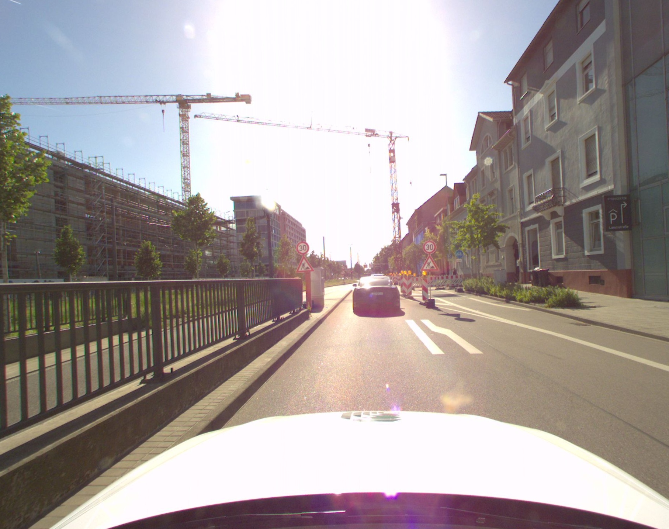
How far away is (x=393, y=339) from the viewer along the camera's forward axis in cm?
822

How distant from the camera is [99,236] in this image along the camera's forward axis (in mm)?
70066

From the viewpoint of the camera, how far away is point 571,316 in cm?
1090

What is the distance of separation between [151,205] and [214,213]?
224ft

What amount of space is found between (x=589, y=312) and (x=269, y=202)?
28.4 metres

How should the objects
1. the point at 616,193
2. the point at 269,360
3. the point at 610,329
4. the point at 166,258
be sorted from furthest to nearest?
the point at 166,258 > the point at 616,193 > the point at 610,329 > the point at 269,360

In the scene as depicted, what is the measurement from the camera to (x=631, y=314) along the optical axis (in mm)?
10013

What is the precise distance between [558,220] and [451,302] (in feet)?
29.6

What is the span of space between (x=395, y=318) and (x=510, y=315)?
4.04m

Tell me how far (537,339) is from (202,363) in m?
6.98

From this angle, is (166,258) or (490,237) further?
(166,258)

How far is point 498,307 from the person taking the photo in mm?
14179

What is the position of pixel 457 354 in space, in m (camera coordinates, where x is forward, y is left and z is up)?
(6.60, -2.37, -1.70)

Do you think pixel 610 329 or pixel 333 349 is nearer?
pixel 333 349

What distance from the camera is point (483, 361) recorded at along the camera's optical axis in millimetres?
5954

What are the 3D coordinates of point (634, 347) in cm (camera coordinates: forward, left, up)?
(660, -601, -164)

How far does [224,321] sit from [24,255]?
58.7 metres

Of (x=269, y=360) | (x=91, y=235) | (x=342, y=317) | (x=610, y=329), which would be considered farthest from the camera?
(x=91, y=235)

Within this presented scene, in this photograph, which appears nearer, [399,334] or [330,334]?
[399,334]

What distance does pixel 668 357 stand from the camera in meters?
5.73

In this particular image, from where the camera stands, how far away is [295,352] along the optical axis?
7.21 metres

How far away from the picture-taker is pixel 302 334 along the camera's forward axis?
8.45 meters

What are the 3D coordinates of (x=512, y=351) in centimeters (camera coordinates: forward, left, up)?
(667, -350, -168)
